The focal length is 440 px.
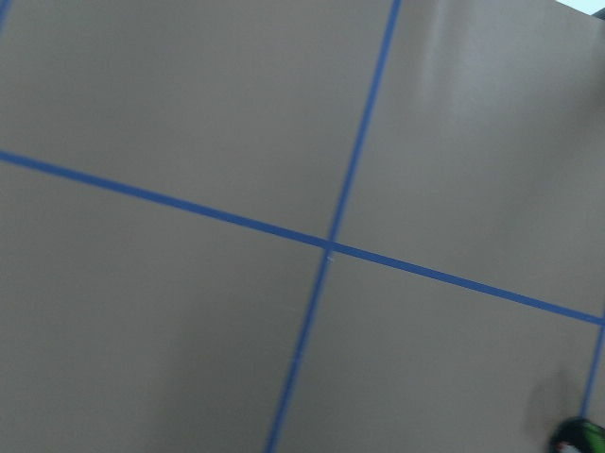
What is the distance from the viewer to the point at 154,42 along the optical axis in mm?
477

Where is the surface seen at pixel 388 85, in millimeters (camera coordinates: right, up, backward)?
(105, 173, -531)

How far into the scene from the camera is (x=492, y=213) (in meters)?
0.557

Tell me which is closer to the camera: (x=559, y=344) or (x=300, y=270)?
(x=300, y=270)

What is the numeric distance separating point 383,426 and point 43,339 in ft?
1.272

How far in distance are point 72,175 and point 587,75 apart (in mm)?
659

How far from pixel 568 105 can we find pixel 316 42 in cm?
35.1

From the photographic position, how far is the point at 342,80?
51.9 cm

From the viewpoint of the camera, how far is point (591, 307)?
585mm

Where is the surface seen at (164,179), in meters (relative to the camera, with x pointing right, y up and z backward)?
(-0.149, 0.053, -0.476)

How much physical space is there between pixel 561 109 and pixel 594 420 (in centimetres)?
41.9

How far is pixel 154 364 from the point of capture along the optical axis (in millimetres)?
469

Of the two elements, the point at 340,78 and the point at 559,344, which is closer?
the point at 340,78

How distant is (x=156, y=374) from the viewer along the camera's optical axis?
18.48 inches

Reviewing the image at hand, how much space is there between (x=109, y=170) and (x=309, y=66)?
0.252 meters

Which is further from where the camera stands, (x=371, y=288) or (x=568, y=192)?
(x=568, y=192)

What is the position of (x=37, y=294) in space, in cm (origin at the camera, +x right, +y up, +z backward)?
(-27.1, -6.8, -44.8)

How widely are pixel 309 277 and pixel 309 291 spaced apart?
0.015 m

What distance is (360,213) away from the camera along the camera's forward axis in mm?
520

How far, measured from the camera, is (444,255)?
54.2 cm

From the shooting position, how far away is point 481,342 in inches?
21.64
